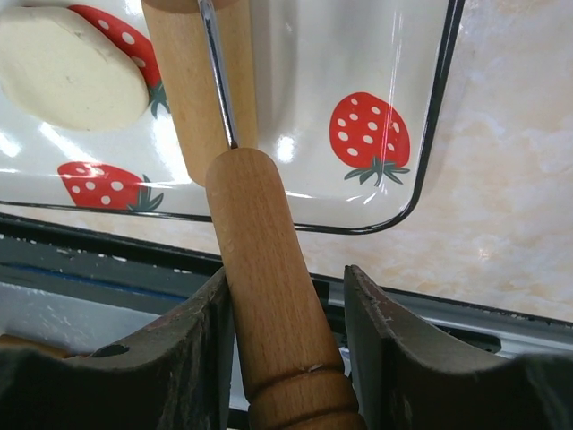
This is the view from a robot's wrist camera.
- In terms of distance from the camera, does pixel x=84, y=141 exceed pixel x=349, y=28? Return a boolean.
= true
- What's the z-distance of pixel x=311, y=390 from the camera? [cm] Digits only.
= 9.7
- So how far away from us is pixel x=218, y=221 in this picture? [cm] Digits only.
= 14.0
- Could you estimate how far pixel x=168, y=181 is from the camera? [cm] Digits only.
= 27.4
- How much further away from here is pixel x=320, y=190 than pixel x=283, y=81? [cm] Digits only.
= 5.8
